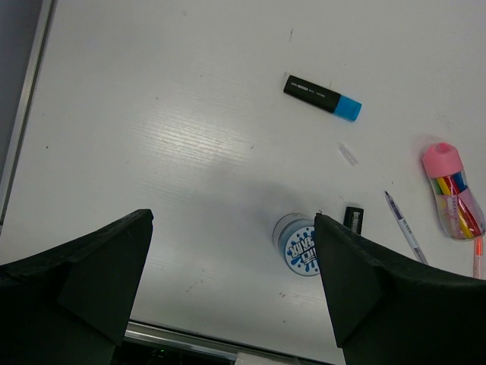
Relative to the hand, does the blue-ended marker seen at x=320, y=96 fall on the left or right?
Looks like right.
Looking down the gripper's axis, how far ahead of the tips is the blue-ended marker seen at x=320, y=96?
Roughly 257 mm.
